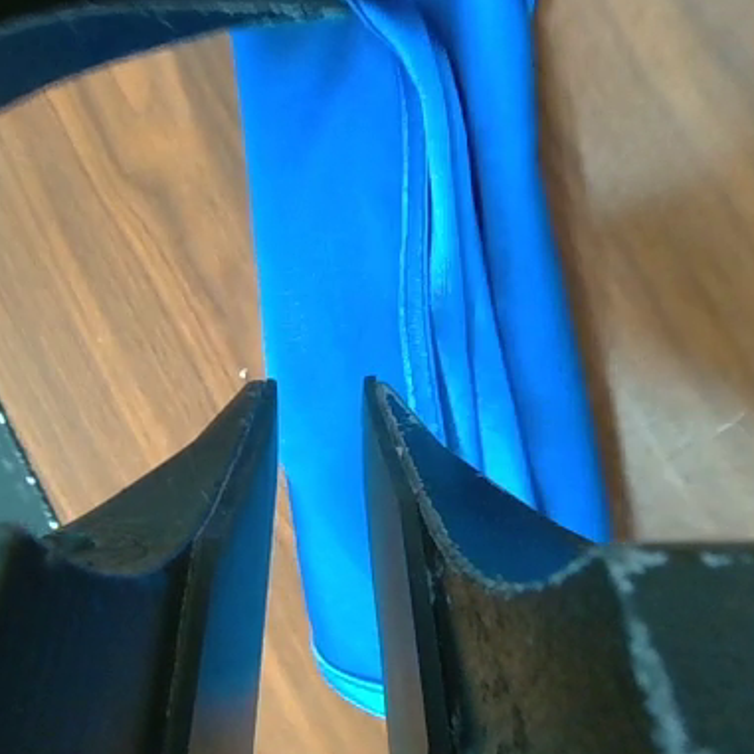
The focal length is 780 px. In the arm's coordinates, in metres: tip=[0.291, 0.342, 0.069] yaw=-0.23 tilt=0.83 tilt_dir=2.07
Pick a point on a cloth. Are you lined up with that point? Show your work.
Cloth: at (408, 268)
Going straight down, the gripper lands at: (423, 337)
Error right in the picture ≈ -0.006 m
Error up in the picture ≈ 0.015 m
Picture right, in the arm's axes = (cos(yaw), sin(yaw)) = (cos(-0.23), sin(-0.23)) = (0.974, -0.228)
Picture up, in the arm's axes = (-sin(yaw), cos(yaw)) = (0.228, 0.974)
Move = error right × picture right + error up × picture up = -0.006 × (0.974, -0.228) + 0.015 × (0.228, 0.974) = (-0.002, 0.016) m
Goal = tip + move = (0.291, 0.342) + (-0.002, 0.016) = (0.289, 0.358) m
Distance to move = √((-0.002)² + 0.016²) = 0.016 m
Lined up (within 0.02 m)? 0.016 < 0.02, so yes
